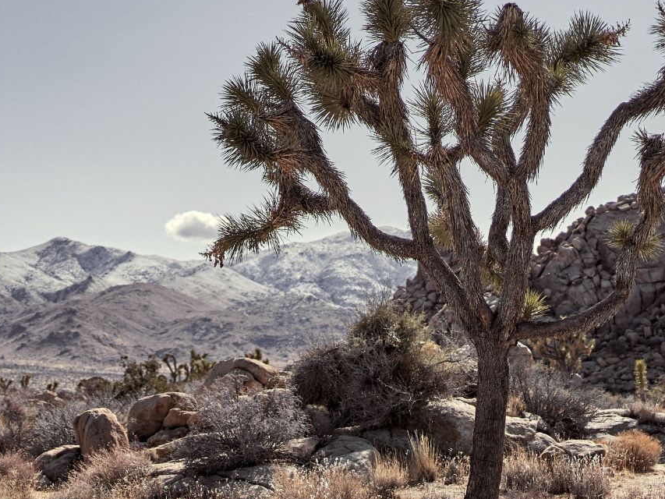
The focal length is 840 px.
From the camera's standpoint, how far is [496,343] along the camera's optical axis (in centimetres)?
886

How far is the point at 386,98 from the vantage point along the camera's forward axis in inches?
354

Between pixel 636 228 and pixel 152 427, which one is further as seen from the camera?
pixel 152 427

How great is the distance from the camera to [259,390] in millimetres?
16858

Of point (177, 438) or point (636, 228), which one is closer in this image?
point (636, 228)

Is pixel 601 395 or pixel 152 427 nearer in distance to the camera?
pixel 152 427

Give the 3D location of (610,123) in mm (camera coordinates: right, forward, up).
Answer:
(2861, 9336, 1307)

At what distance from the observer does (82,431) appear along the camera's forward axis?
1413 cm

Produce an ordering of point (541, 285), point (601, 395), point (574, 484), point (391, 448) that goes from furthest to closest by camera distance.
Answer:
point (541, 285), point (601, 395), point (391, 448), point (574, 484)

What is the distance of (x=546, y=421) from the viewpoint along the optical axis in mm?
17932

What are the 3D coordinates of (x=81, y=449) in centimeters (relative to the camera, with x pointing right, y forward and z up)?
(-434, 1405, -347)

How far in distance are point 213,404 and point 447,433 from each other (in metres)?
4.34

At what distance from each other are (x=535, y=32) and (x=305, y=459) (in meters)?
7.56

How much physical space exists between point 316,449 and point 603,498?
4.68m

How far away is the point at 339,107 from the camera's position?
927 centimetres

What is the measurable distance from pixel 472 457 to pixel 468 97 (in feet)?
12.0

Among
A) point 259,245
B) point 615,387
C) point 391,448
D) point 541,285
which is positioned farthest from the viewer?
point 541,285

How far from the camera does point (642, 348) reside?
144ft

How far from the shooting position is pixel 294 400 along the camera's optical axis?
14.8m

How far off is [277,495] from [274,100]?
4478 millimetres

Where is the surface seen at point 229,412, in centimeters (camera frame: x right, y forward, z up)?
(-165, 1327, -260)

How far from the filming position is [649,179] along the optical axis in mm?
9639

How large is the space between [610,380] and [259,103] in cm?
3504
